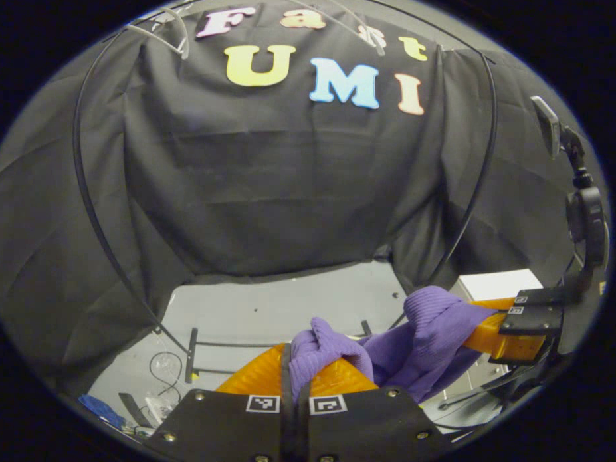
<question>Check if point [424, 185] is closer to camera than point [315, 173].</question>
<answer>no</answer>
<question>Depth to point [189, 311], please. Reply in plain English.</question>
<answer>Looks like 88.7 cm.</answer>
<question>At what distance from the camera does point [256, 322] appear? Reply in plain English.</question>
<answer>The camera is 92.3 cm from point [256, 322].</answer>
